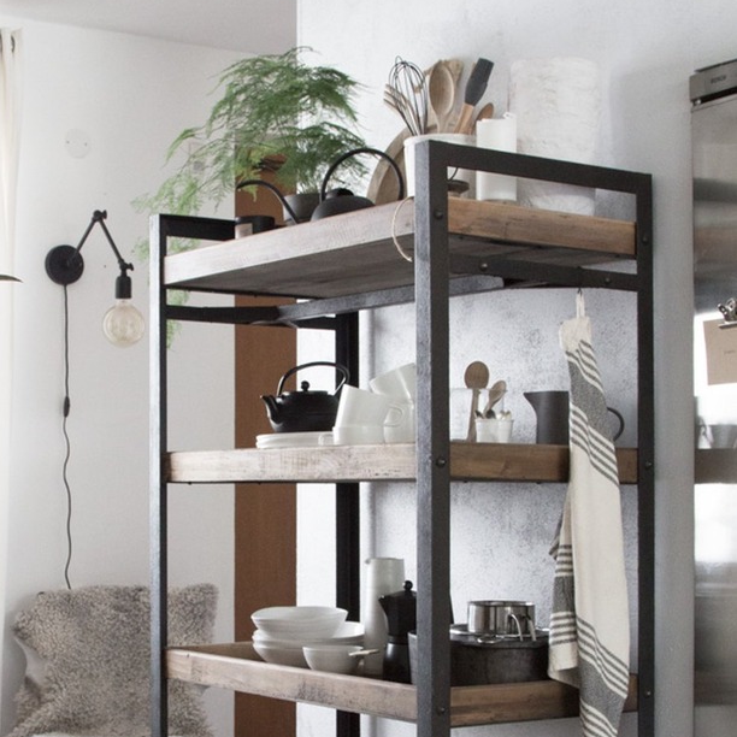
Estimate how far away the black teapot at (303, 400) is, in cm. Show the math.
Opposite edges: (260, 397), (339, 397)
True span ≈ 14.7 cm
Span in the image = 339 - 260 = 79 px
Focal length ≈ 1510 px
Distance = focal length · true span / span in the image = 1510 · 14.7 / 79 = 281.0 cm
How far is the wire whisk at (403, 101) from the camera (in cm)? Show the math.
Opposite edges: (409, 61), (409, 135)
True span ≈ 13.1 cm
Span in the image = 135 - 61 = 74 px
Distance = focal length · true span / span in the image = 1510 · 13.1 / 74 = 267.3 cm
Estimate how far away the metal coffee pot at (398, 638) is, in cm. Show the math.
Opposite edges: (406, 581), (405, 684)
True span ≈ 17.5 cm
Span in the image = √((406 - 405)² + (684 - 581)²) = 103 px
Distance = focal length · true span / span in the image = 1510 · 17.5 / 103 = 256.6 cm
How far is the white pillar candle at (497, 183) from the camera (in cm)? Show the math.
Opposite edges: (506, 113), (505, 202)
True span ≈ 14.4 cm
Span in the image = √((506 - 505)² + (202 - 113)²) = 89 px
Distance = focal length · true span / span in the image = 1510 · 14.4 / 89 = 244.3 cm
